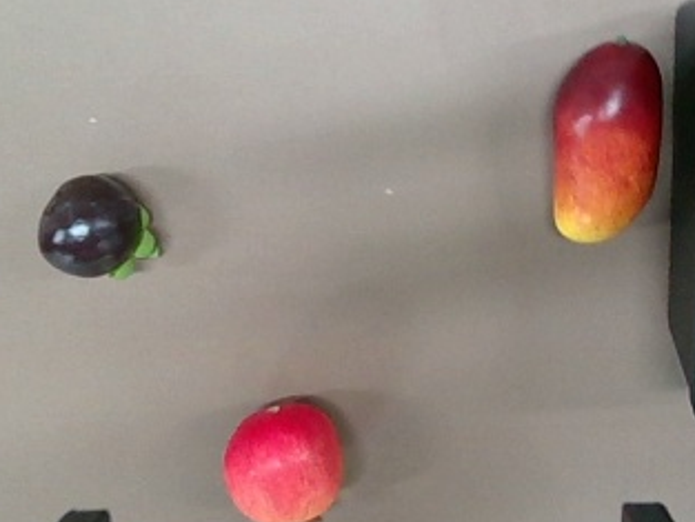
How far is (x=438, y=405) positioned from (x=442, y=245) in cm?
11.6

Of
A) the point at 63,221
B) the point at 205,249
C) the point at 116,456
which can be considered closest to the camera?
the point at 63,221

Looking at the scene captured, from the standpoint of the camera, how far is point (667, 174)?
1.729 ft

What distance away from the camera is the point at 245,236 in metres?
0.57

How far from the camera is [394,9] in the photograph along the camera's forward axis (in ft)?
1.68

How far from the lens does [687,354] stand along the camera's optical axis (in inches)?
19.27

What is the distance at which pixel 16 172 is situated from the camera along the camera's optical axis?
575mm

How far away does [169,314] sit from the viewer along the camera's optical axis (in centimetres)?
59.7

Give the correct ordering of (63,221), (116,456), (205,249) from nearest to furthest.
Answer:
1. (63,221)
2. (205,249)
3. (116,456)

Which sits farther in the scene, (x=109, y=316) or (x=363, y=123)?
(x=109, y=316)

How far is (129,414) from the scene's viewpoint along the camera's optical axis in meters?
0.63

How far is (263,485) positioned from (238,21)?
289 mm

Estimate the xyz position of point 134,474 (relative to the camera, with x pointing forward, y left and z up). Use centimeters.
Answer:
(64.4, 15.1, -15.1)

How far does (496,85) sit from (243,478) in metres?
0.29

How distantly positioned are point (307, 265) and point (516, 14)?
20.9 cm

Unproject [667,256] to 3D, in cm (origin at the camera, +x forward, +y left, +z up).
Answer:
(54.6, -20.9, 0.3)

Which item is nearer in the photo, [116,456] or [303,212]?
[303,212]

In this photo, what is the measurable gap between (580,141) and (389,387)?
8.71 inches

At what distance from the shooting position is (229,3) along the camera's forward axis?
0.52 metres

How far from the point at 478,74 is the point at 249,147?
151 mm

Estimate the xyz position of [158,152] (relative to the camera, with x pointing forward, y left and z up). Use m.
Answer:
(0.559, 0.119, 0.070)

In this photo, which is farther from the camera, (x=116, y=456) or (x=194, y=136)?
(x=116, y=456)

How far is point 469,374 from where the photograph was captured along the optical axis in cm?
58.7
